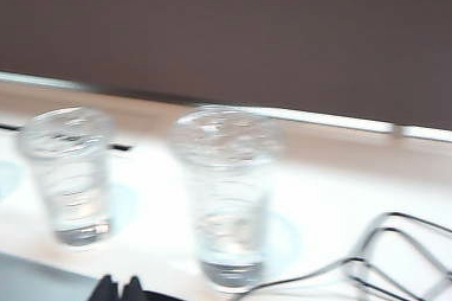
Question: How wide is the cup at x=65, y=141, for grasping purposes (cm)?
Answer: 7

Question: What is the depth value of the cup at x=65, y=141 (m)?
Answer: 0.51

